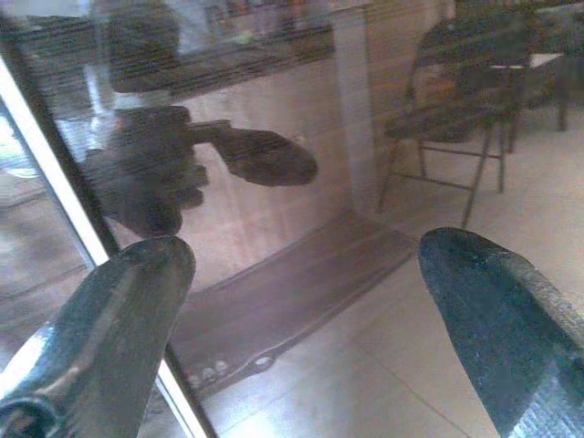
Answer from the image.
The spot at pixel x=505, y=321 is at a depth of 7cm.
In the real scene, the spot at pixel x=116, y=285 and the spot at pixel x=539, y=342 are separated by 8cm, point to point.
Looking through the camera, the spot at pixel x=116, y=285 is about 7cm away.
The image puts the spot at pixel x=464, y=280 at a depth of 8cm.
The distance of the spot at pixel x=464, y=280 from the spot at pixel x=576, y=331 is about 2cm.
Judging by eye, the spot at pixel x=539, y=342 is 6cm from the camera.
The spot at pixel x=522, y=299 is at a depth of 7cm.
